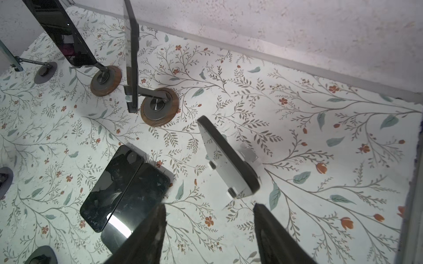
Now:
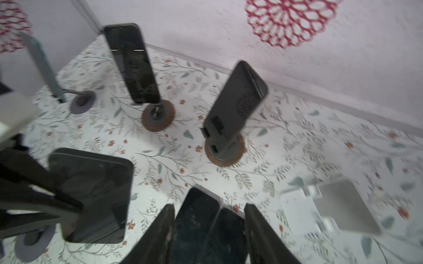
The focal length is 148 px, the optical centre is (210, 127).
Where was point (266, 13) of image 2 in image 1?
out of view
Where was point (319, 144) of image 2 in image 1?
[251, 102]
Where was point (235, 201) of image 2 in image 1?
[159, 157]
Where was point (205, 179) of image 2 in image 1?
[137, 138]
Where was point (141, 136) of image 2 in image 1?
[89, 101]
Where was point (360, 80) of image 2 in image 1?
[301, 27]
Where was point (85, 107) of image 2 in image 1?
[47, 77]
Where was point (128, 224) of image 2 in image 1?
[67, 177]
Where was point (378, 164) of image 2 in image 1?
[309, 119]
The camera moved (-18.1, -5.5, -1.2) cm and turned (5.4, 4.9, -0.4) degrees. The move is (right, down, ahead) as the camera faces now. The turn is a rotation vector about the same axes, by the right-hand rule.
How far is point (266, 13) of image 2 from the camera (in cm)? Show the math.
In image 1: out of view, so can't triangulate
Depth: about 31.5 cm
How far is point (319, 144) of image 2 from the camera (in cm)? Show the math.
In image 1: (251, 102)
Lens distortion: small
With the camera's turn undone = (251, 102) rotated by (-5.4, -4.9, 0.4) degrees = (237, 117)
Disparity in x = 237 - 319 = -82 px
Pixels from centre = 237 - 210 = 27 px
Depth = (focal length * move right - pixels from centre * move ahead) / disparity = (148 * (-18.1) - 27 * (-1.2)) / (-82) = (-2678.8 - (-32.4)) / (-82) = -2646.4 / (-82) = 32.3 cm
